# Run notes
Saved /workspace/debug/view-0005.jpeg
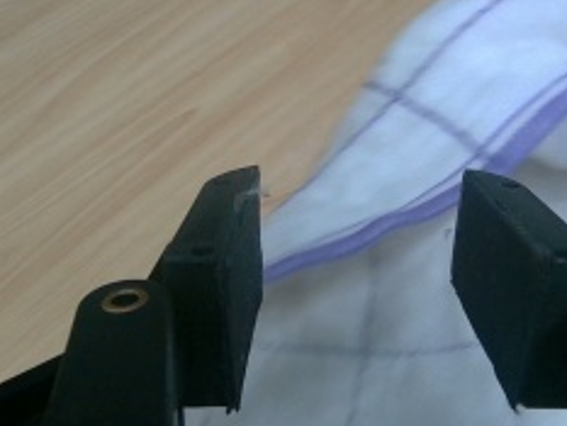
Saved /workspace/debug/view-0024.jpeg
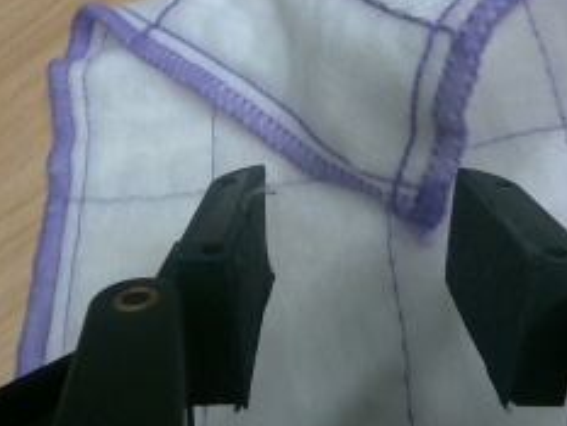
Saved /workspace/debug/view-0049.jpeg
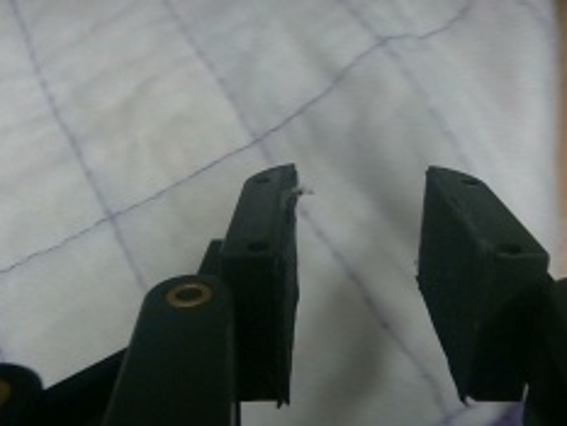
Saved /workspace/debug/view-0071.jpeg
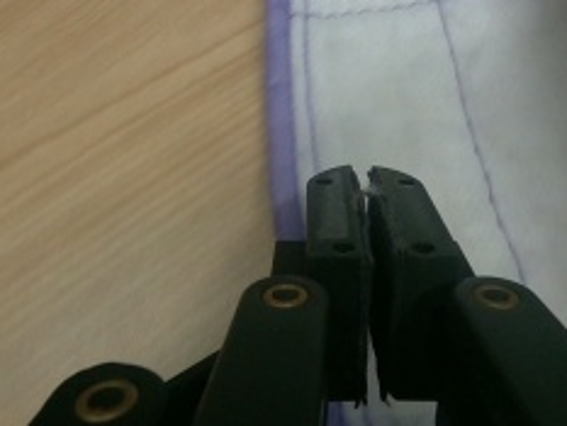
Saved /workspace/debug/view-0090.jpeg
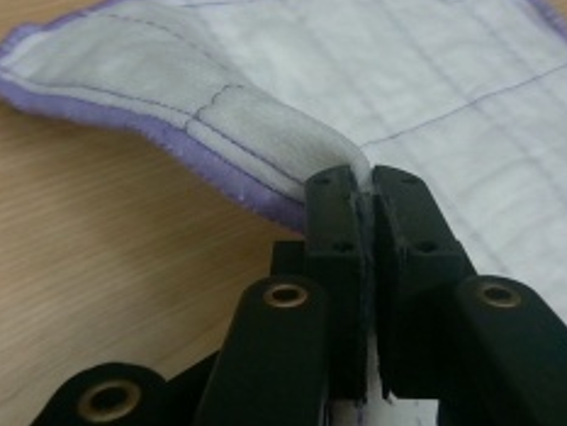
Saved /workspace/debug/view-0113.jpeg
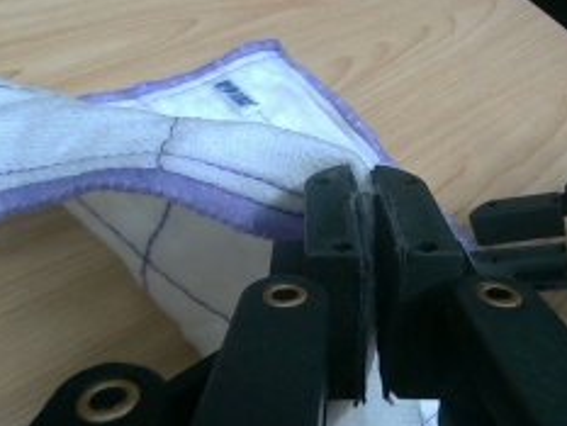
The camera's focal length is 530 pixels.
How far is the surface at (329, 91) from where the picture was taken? Approximately 28.0 centimeters
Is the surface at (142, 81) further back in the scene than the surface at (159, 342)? Yes
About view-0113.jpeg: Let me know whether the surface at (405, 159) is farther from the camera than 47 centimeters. No
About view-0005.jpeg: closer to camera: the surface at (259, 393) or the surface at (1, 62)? The surface at (259, 393)
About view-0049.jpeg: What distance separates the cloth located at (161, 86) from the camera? Approximately 16.2 centimeters
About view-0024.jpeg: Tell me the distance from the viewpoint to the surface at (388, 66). Approximately 11.8 centimeters
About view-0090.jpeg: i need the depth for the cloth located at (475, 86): Approximately 23.2 centimeters
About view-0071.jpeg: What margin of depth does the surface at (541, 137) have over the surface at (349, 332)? Approximately 3.9 centimeters
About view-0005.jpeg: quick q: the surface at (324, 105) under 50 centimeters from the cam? Yes
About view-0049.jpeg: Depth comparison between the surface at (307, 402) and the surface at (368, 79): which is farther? The surface at (368, 79)
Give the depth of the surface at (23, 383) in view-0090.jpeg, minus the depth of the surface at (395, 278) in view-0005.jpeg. -2.8 centimeters
